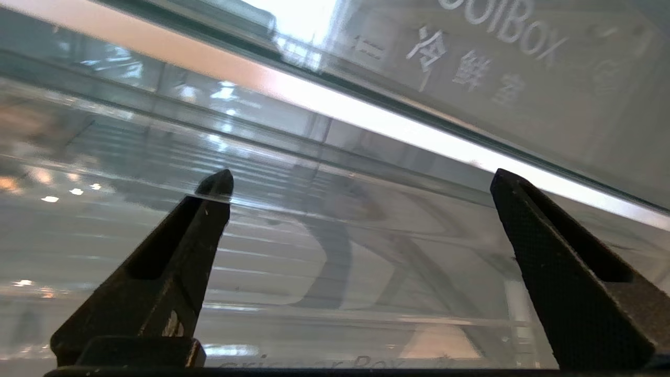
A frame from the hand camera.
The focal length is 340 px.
Input: What's the depth of pixel x=121, y=311 in this frame, in inches? Just the number.
Output: 2.6
